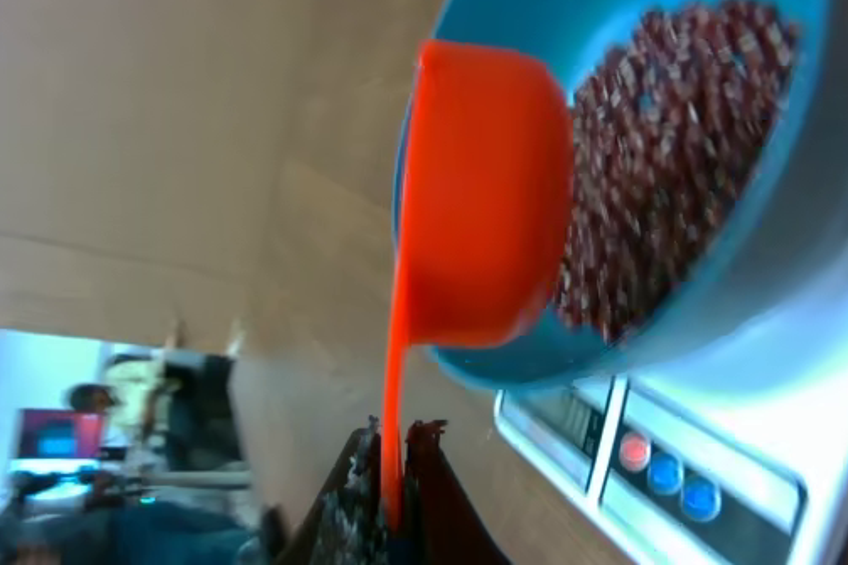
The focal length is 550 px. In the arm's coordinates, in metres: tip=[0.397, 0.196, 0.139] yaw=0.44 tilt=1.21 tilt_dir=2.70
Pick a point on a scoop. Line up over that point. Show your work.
Scoop: pixel (488, 194)
Where the gripper would land: (791, 468)
Error right in the picture ~ 0.025 m, ignoring height (the point only appears left of the landing spot because of the viewpoint)
Error up in the picture ~ 0.040 m
Picture right, in the arm's axes = (cos(yaw), sin(yaw)) = (cos(0.44), sin(0.44)) = (0.905, 0.426)
Picture up, in the arm's axes = (-sin(yaw), cos(yaw)) = (-0.426, 0.905)
Move = error right * picture right + error up * picture up = 0.025 * (0.905, 0.426) + 0.040 * (-0.426, 0.905) = (0.006, 0.047) m
Target = tip + move = (0.397, 0.196) + (0.006, 0.047) = (0.403, 0.243) m
Length of the move = sqrt(0.006**2 + 0.047**2) = 0.047 m
Lined up to begin with (within 0.02 m)? 0.047 >= 0.02, so no
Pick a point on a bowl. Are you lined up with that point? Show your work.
Bowl: pixel (715, 295)
Where the gripper would land: (791, 468)
Error right in the picture ~ 0.029 m, ignoring height (the point only appears left of the landing spot because of the viewpoint)
Error up in the picture ~ 0.032 m
Picture right, in the arm's axes = (cos(yaw), sin(yaw)) = (cos(0.44), sin(0.44)) = (0.905, 0.426)
Picture up, in the arm's axes = (-sin(yaw), cos(yaw)) = (-0.426, 0.905)
Move = error right * picture right + error up * picture up = 0.029 * (0.905, 0.426) + 0.032 * (-0.426, 0.905) = (0.013, 0.041) m
Target = tip + move = (0.397, 0.196) + (0.013, 0.041) = (0.410, 0.237) m
Length of the move = sqrt(0.013**2 + 0.041**2) = 0.043 m
Lined up (within 0.02 m)? 0.043 >= 0.02, so no
